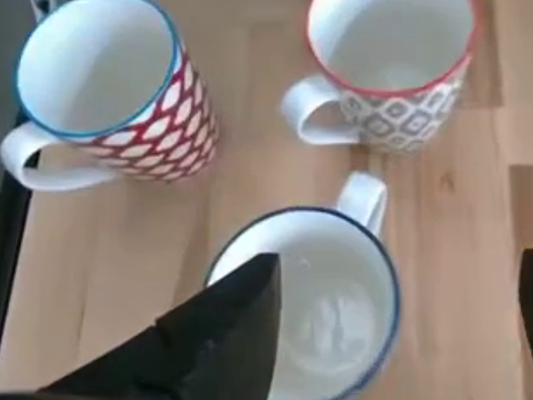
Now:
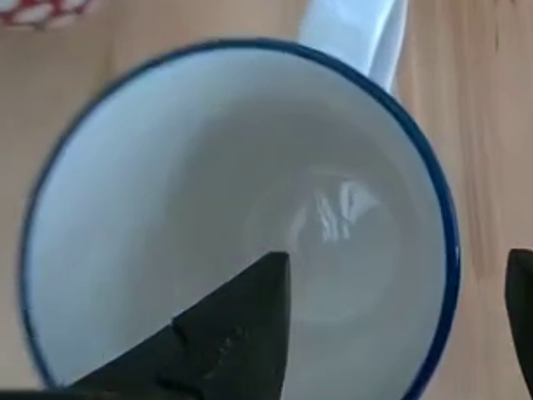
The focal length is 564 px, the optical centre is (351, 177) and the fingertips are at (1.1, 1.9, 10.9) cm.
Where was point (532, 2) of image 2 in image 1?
[462, 191]
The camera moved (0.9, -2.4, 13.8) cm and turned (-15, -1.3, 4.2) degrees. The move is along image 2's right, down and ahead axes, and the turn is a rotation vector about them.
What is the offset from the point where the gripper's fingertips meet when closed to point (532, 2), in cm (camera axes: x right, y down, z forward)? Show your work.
Match in image 1: (462, 191)
Lens distortion: small
With the camera's turn undone = (462, 191) rotated by (15, 1.3, -4.2) degrees = (474, 32)
Disparity in x = 474 − 532 = -58 px
Pixels from centre = 474 − 351 = 123 px
Depth = (focal length × move right − pixels from centre × move ahead) / disparity = (564 × 0.9 − 123 × 13.8) / (-58) = (507.6 − 1697.4) / (-58) = -1189.8 / (-58) = 20.5 cm
Right of the camera = (x − centre x) × depth / focal length = (532 − 351) × 20.5 / 564 = 6.6 cm
Down from the camera = (y − centre y) × depth / focal length = (2 − 177) × 20.5 / 564 = -6.4 cm
Offset = (right, down, depth) − fingertips = (6.6, -6.4, 20.5) − (1.1, 1.9, 10.9) = (5.5, -8.3, 9.6) cm
Would closing now pinch that exact spot? no
